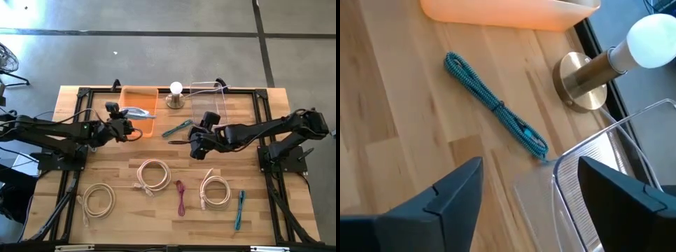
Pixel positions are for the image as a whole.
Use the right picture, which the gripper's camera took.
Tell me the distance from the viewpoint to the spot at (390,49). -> Somewhere near 9.8 inches.
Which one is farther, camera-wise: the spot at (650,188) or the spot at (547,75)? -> Farther: the spot at (547,75)
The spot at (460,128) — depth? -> 10.3 inches or so.
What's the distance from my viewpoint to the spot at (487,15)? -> 11.7 inches, roughly.
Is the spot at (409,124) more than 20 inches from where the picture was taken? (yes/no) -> no
